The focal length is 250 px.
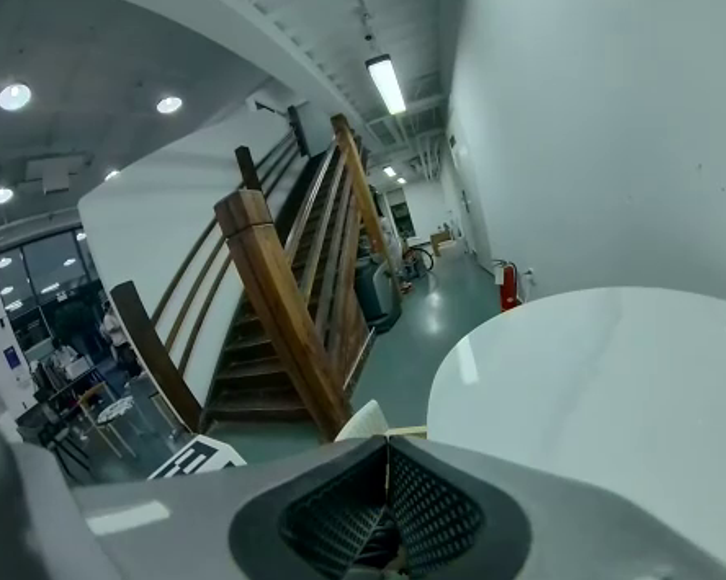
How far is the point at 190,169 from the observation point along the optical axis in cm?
230.3

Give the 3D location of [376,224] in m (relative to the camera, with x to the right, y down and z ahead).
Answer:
(0.147, -0.730, 2.735)

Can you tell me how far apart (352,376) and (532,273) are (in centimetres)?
137.0

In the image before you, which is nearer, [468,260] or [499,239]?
[499,239]

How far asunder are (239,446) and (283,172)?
369.2 centimetres

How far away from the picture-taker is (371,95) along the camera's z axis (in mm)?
2567

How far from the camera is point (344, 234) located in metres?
2.125

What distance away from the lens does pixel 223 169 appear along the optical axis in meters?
2.714

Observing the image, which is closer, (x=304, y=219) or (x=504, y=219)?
(x=304, y=219)

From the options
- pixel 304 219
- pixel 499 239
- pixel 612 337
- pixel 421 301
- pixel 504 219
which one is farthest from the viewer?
pixel 421 301

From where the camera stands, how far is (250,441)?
1.403 meters

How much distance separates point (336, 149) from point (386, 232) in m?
1.226

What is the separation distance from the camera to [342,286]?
1.890 metres

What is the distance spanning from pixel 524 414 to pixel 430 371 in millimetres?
1405

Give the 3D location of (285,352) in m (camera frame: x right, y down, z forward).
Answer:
(-0.346, 0.268, 1.053)

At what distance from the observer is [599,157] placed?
48.8 cm

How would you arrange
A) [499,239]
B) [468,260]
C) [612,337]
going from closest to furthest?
[612,337], [499,239], [468,260]

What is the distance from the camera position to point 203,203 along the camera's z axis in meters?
2.382

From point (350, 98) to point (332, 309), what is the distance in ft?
8.137

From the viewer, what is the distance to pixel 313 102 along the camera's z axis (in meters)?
2.121

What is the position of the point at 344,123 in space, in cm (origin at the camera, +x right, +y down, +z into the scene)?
(-23.6, -183.2, 251.0)

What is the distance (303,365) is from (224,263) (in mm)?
1855
